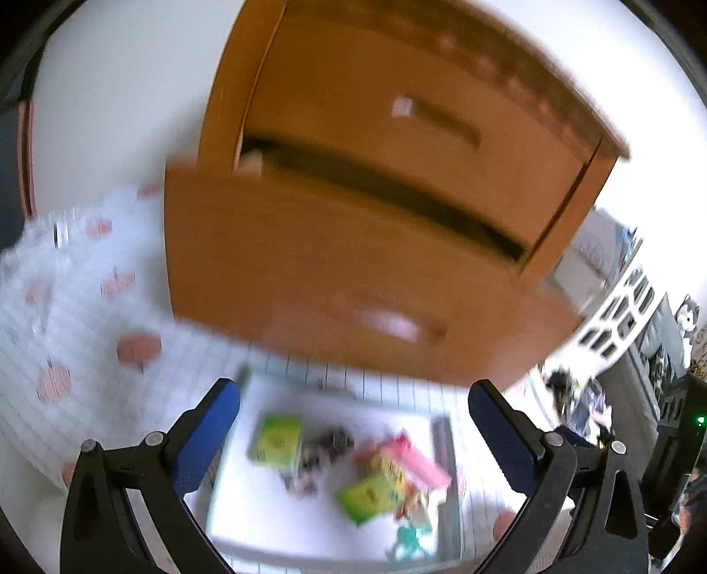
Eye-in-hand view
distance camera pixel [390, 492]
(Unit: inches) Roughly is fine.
10 inches
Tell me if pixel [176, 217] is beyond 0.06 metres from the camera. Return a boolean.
True
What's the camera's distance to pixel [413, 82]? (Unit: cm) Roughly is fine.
19 centimetres
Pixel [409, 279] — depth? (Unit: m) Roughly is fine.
0.18 metres
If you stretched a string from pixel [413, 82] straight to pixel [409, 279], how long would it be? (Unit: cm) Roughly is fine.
19 centimetres
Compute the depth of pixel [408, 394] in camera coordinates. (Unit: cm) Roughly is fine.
42 centimetres
